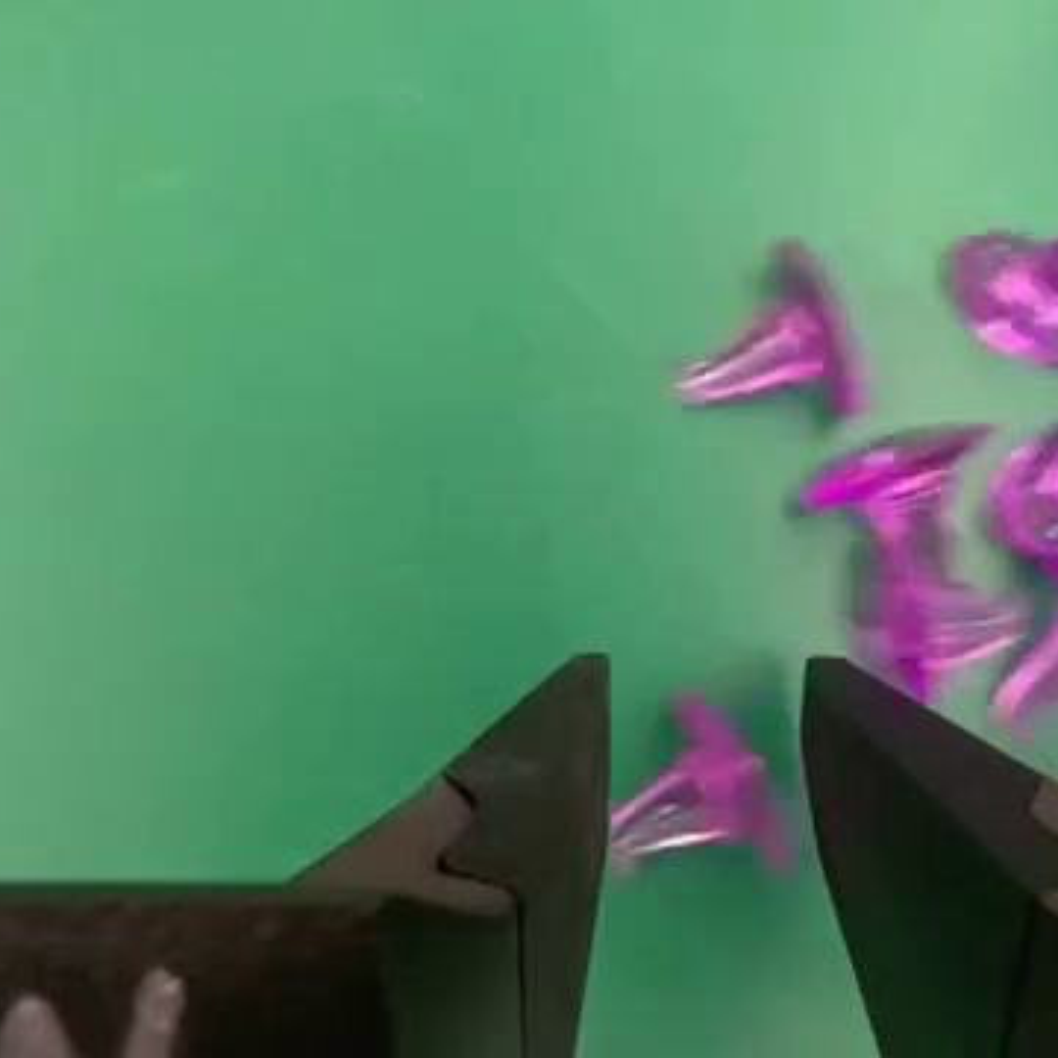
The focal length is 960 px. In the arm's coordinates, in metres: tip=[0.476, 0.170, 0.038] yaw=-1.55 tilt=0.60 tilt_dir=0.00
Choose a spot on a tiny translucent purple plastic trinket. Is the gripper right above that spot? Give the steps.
Tiny translucent purple plastic trinket: pixel (706, 806)
Spot straight below the gripper: (698, 704)
Gap right in the picture ≈ 0.001 m
Gap up in the picture ≈ -0.013 m
Picture right, in the arm's axes = (cos(yaw), sin(yaw)) = (cos(-1.55), sin(-1.55)) = (0.021, -1.000)
Picture up, in the arm's axes = (-sin(yaw), cos(yaw)) = (1.000, 0.021)
Move = gap right · picture right + gap up · picture up = 0.001 · (0.021, -1.000) + (-0.013) · (1.000, 0.021) = (-0.013, -0.001) m
Target = tip + move = (0.476, 0.170) + (-0.013, -0.001) = (0.463, 0.169) m
Length of the move = √((-0.013)² + (-0.001)²) = 0.013 m
Lined up (within 0.02 m)? 0.013 < 0.02, so yes
